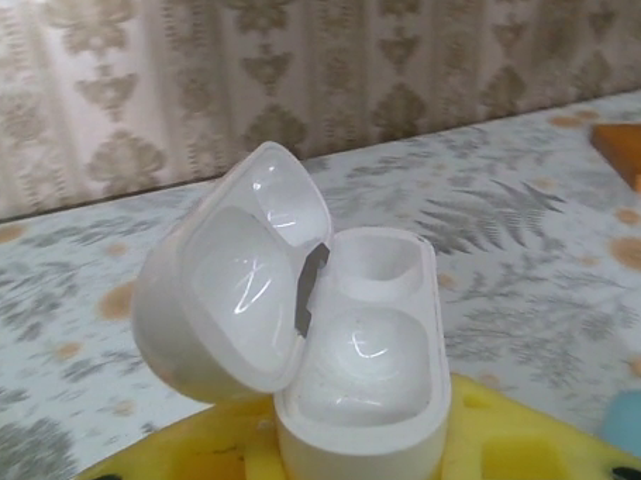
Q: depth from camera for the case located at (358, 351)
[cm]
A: The z-distance from the camera to the case located at (358, 351) is 7.3 centimetres.
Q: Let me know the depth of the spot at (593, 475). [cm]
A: The camera is separated from the spot at (593, 475) by 6.0 centimetres.
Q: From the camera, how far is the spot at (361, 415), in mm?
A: The spot at (361, 415) appears at a camera distance of 66 millimetres.
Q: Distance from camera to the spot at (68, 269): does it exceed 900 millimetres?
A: no
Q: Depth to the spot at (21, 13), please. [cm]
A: Looking through the camera, the spot at (21, 13) is about 42.6 centimetres away.
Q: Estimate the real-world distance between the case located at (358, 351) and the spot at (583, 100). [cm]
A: The distance separating the case located at (358, 351) and the spot at (583, 100) is roughly 72.7 centimetres.
